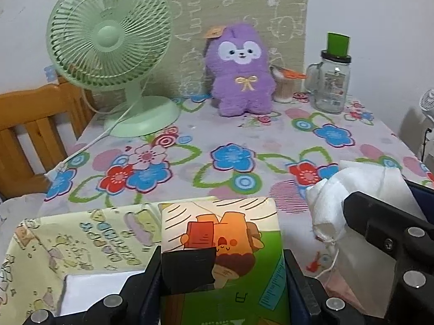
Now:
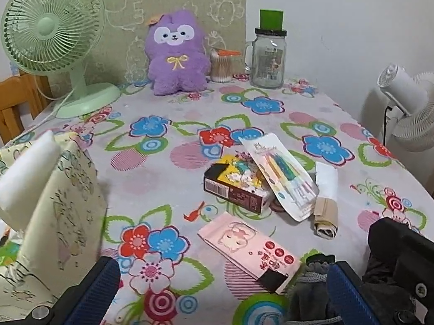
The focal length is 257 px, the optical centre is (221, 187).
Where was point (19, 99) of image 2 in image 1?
[57, 109]
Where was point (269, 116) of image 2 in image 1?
[344, 150]
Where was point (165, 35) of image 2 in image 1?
[231, 52]
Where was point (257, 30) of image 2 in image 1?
[323, 54]
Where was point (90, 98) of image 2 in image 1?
[149, 116]
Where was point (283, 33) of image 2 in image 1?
[348, 60]
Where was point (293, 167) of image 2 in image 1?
hidden
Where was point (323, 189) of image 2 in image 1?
hidden
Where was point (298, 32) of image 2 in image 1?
[352, 52]
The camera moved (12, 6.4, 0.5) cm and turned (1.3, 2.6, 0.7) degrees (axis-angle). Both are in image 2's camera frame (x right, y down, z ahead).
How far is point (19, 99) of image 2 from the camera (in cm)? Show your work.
Match in image 1: (57, 109)
Lens distortion: too large to triangulate
Estimated depth ≈ 53.2 cm
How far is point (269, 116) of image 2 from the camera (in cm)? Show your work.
Match in image 1: (344, 150)
Lens distortion: too large to triangulate
Estimated depth ≈ 43.6 cm
